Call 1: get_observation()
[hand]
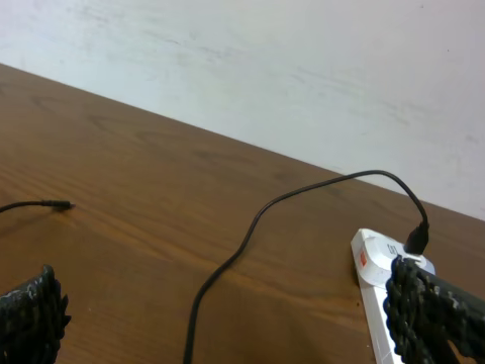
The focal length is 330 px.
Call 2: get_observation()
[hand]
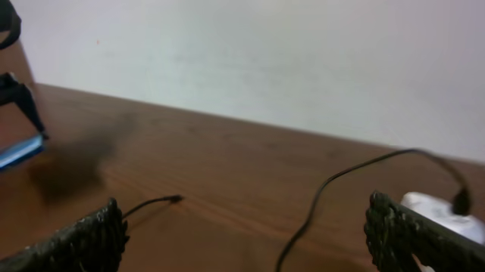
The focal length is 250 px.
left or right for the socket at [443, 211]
Right
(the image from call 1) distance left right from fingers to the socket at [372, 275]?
Right: 15.5 cm
